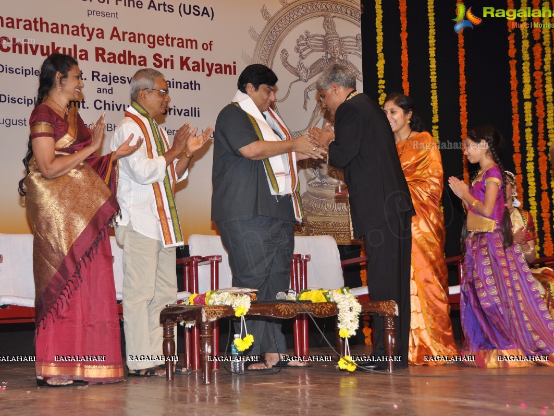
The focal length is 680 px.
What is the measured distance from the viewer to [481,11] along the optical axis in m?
6.67

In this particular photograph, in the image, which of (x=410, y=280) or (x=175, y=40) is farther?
(x=175, y=40)

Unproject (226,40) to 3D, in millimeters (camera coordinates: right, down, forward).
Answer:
(-412, -1363, 5521)

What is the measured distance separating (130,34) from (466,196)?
277cm

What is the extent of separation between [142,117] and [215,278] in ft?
3.68

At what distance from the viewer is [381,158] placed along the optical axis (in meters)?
3.73

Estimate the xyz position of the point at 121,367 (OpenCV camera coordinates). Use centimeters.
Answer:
(-79, 81, 343)

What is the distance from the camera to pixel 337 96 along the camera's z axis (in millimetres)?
3876

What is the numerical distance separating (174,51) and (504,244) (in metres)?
2.85

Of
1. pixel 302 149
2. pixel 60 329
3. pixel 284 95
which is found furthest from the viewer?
pixel 284 95

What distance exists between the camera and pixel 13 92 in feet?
15.5

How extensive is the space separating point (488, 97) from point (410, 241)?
3318mm

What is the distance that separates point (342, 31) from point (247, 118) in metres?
2.44

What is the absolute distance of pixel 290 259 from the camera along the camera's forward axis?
13.3 feet

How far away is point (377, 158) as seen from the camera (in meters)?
3.72

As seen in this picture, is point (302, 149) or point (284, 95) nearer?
point (302, 149)

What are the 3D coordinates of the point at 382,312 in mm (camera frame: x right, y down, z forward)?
(540, 538, 3494)

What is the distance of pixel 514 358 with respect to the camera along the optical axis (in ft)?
12.9

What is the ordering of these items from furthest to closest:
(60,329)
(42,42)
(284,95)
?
(284,95) > (42,42) > (60,329)

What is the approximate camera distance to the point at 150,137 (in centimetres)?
388

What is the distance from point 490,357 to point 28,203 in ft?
8.93

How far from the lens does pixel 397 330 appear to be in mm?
3689

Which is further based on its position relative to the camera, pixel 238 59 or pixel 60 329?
pixel 238 59
